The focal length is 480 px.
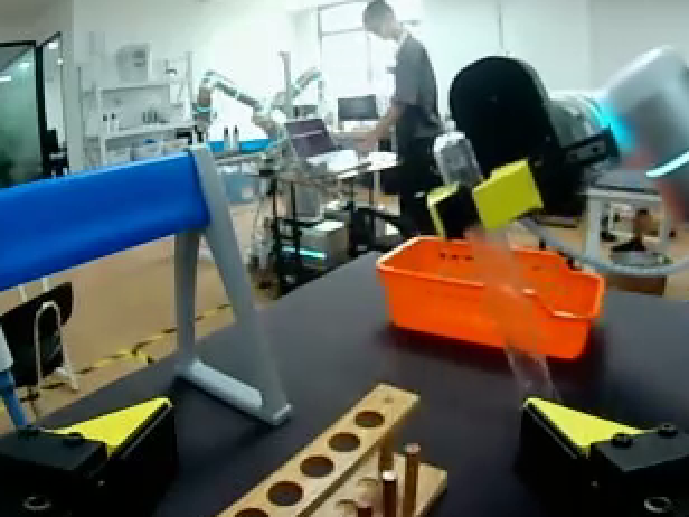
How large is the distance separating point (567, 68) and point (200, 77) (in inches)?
162.39

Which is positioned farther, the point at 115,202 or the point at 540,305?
the point at 540,305

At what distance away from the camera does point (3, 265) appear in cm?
26.8

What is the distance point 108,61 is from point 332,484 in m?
5.050

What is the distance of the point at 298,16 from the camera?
19.742ft

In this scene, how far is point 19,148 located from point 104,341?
4.123m

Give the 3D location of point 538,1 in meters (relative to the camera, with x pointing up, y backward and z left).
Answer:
(2.786, -4.333, -2.123)

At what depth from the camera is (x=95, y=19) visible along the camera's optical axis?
3.932 m

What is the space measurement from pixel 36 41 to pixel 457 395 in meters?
6.180

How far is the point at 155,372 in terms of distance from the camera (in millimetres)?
550

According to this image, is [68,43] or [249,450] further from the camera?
[68,43]

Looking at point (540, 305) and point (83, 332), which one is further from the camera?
point (83, 332)

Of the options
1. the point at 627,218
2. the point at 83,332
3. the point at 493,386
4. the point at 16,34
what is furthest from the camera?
the point at 16,34

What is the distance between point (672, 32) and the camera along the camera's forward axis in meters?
3.654

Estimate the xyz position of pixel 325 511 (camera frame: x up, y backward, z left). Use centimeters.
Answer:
(-19.5, -32.9, 1.5)

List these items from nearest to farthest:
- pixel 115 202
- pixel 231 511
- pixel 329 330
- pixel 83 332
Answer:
pixel 231 511 → pixel 115 202 → pixel 329 330 → pixel 83 332

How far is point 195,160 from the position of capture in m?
0.407

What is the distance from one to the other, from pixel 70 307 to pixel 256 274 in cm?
183.5

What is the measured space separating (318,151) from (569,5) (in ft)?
12.256

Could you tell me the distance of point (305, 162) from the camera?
222.8 cm

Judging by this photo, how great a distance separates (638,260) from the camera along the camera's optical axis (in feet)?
6.661

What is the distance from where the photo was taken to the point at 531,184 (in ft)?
0.746

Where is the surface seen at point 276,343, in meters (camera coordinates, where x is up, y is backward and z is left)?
(-0.113, -0.620, 0.090)
